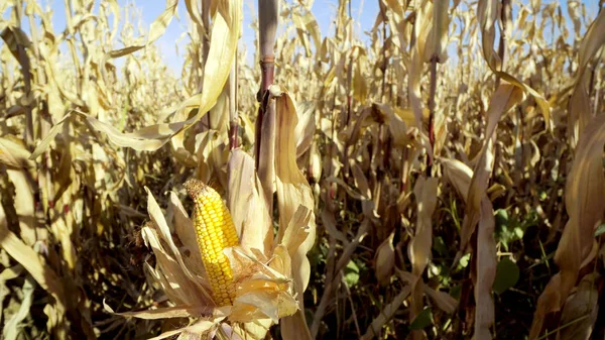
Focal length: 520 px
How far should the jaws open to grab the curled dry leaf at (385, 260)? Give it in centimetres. 4.7 centimetres
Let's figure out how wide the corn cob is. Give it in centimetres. 5.2 centimetres
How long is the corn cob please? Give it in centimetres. 16.9 centimetres
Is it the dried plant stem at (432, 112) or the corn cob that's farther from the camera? the dried plant stem
